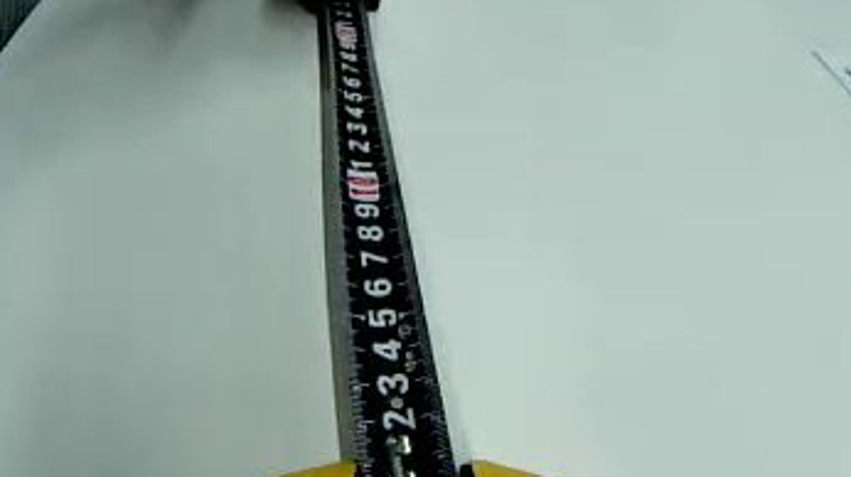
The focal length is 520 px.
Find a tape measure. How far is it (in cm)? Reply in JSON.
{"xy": [384, 357], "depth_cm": 13.2}
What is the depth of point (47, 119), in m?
0.208
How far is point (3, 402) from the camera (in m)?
0.125
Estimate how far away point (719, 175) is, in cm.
20.8
